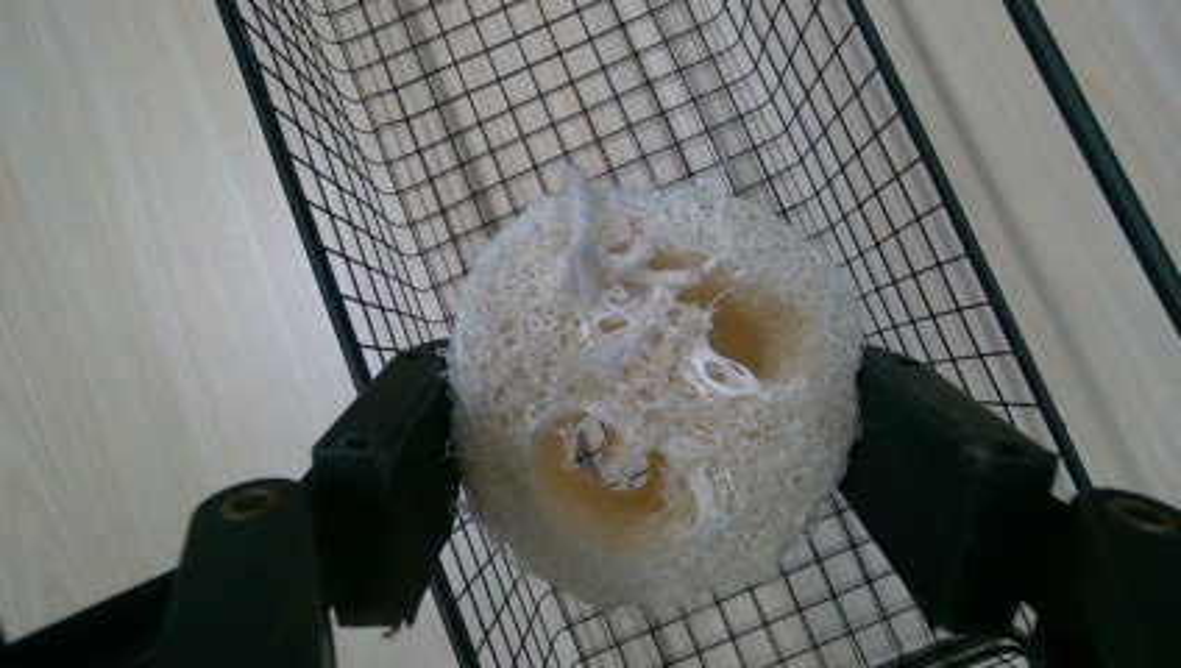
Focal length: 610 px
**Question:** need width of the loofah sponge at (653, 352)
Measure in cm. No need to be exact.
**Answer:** 5 cm.

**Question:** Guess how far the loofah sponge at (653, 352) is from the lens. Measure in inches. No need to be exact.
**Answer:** 3 in.

